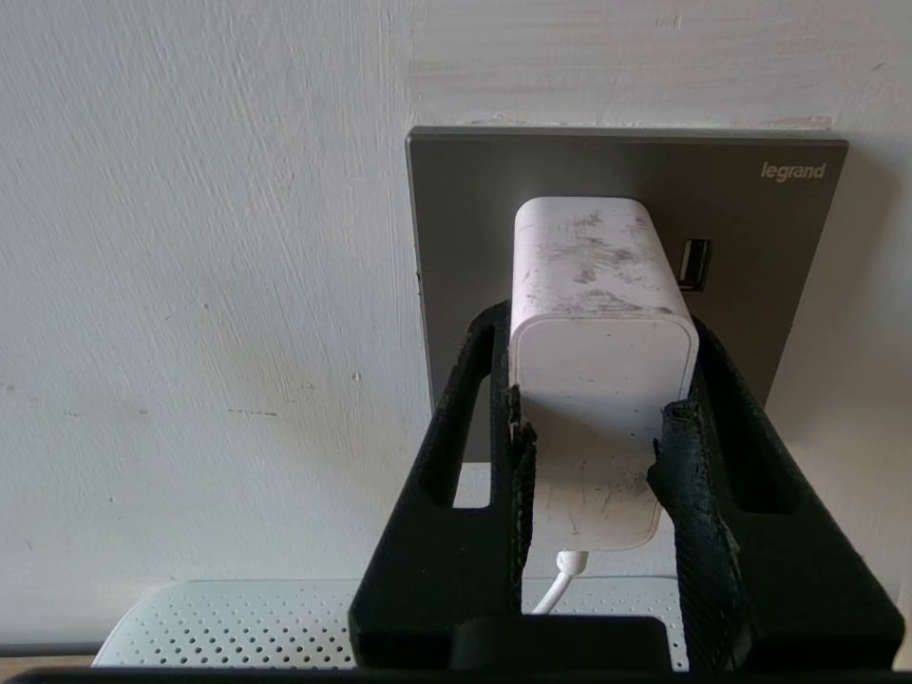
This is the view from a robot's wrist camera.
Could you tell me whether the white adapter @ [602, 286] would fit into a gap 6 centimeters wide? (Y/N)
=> Y
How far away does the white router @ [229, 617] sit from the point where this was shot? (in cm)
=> ~20.2 centimeters
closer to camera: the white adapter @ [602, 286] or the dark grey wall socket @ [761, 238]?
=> the white adapter
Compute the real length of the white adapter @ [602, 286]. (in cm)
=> ~7.1 centimeters
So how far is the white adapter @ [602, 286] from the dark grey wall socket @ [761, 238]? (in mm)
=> ~54 millimeters
